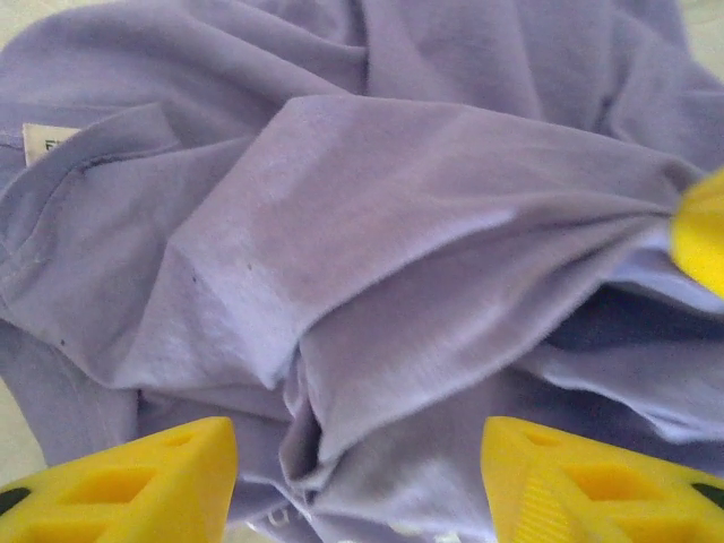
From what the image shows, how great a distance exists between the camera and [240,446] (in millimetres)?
159

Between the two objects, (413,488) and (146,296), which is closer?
(413,488)

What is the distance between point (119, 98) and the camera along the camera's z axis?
0.167 metres

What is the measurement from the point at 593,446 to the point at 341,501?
0.075 m

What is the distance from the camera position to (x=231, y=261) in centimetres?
13.2

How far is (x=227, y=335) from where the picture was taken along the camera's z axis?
0.488ft

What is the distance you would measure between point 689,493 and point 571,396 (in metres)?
0.083

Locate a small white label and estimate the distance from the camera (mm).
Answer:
[44, 143], 150 mm

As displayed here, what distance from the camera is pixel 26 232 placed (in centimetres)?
14.2

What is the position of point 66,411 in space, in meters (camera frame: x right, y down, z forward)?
(-0.101, 0.048, 0.154)

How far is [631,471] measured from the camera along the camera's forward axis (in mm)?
68

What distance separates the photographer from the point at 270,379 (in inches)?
5.78

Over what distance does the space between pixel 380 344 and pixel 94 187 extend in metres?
0.114

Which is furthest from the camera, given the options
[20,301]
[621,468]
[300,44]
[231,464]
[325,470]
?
[300,44]

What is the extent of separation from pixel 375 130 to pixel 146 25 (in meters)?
0.103

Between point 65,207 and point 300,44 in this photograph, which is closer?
point 65,207

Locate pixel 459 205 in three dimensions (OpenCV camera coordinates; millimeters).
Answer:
(25, -16, 106)

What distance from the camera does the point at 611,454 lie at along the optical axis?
0.238 feet
